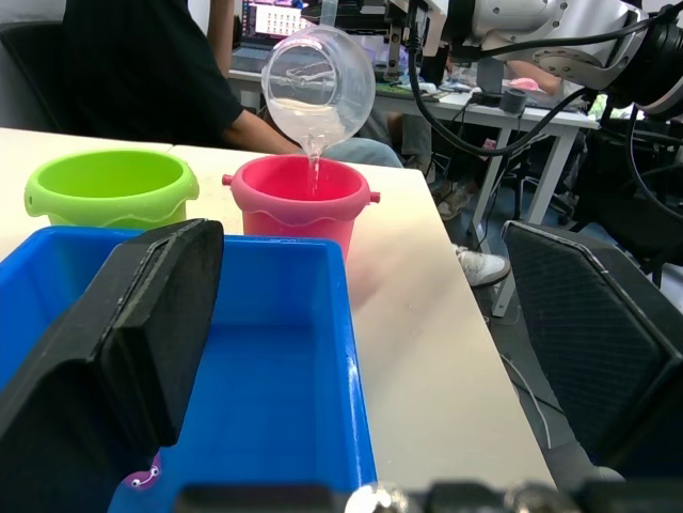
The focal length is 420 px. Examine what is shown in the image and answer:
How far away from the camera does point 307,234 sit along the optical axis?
32.4 cm

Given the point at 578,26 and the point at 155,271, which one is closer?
the point at 155,271

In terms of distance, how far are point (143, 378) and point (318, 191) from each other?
0.35 meters

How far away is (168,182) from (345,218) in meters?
0.16

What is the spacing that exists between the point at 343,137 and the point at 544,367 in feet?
1.00

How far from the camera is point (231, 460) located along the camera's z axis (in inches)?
8.61

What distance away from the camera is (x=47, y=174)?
1.053 ft

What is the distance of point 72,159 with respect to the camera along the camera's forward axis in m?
0.35

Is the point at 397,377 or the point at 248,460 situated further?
the point at 397,377

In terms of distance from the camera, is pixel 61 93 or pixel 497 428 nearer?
pixel 497 428

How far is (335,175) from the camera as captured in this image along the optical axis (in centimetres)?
39.0

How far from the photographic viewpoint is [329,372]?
0.741 feet

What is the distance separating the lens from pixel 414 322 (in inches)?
14.24

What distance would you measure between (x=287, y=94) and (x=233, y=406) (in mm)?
254

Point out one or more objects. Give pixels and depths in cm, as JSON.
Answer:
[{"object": "person", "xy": [151, 75], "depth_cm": 89.1}, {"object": "cup", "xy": [318, 88], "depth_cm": 35.1}, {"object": "pink bucket", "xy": [300, 204], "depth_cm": 31.6}]

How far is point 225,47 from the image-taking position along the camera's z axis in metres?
1.01

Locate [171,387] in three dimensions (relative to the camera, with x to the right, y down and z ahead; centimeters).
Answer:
(-2.7, 2.2, 6.8)

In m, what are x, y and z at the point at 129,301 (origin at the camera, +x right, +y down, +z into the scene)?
(-0.030, 0.007, 0.061)
